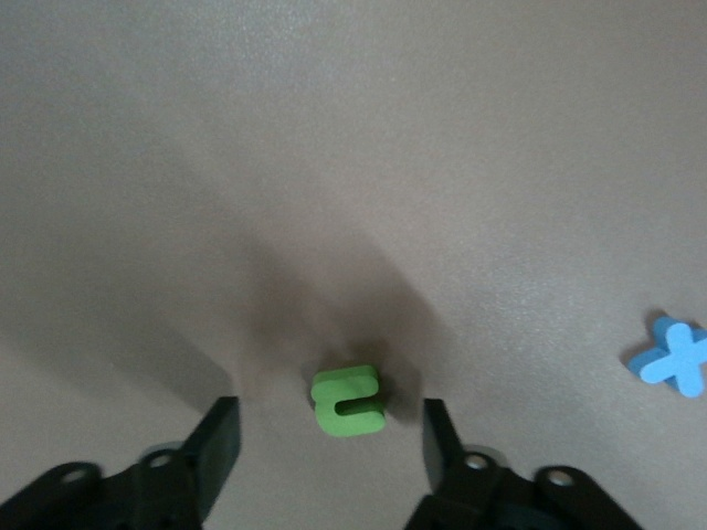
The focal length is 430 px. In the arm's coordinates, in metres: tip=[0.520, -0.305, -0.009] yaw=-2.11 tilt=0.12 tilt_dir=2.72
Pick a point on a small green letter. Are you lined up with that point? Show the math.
Small green letter: at (347, 401)
Spot straight below the gripper: (330, 431)
Offset right in the picture ≈ 0.007 m
Offset up in the picture ≈ 0.014 m
Picture right, in the arm's axes = (cos(yaw), sin(yaw)) = (cos(-2.11), sin(-2.11)) = (-0.513, -0.858)
Picture up, in the arm's axes = (-sin(yaw), cos(yaw)) = (0.858, -0.513)
Move = offset right × picture right + offset up × picture up = 0.007 × (-0.513, -0.858) + 0.014 × (0.858, -0.513) = (0.008, -0.013) m
Target = tip + move = (0.520, -0.305) + (0.008, -0.013) = (0.528, -0.318) m
Length of the move = √(0.008² + (-0.013)²) = 0.015 m
Lined up (within 0.02 m)? 0.015 < 0.02, so yes
